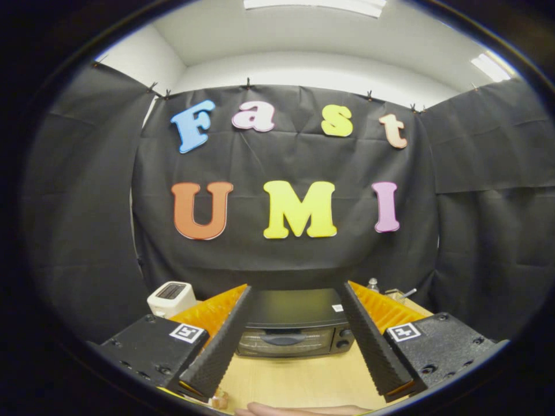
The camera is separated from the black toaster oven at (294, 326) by 368 millimetres.
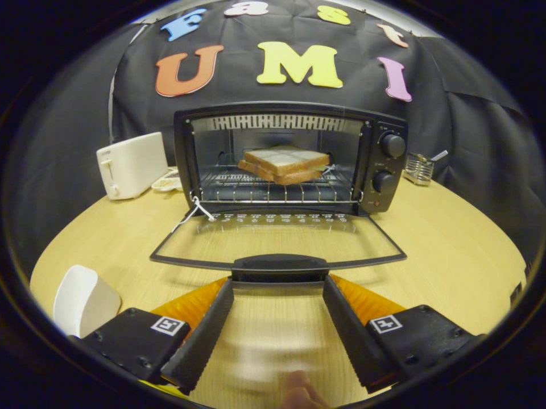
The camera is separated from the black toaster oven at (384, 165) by 234 millimetres.
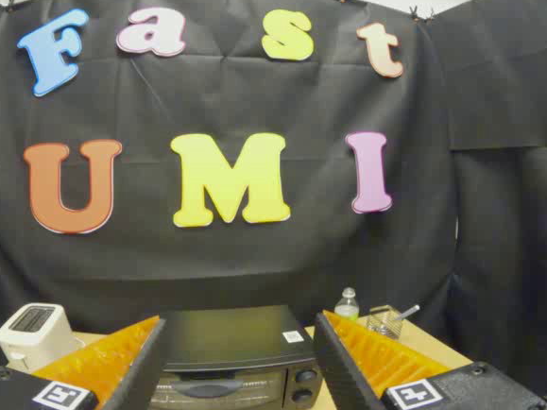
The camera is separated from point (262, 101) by 959 millimetres.
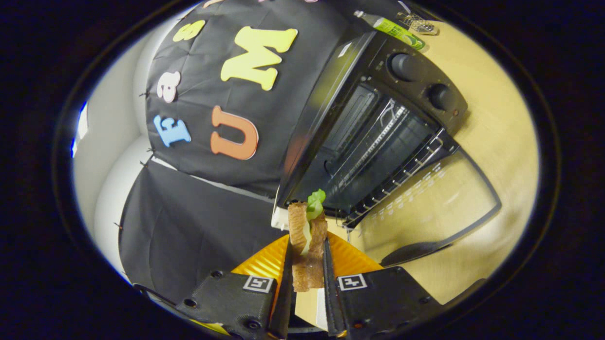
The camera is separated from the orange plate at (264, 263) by 85 millimetres.
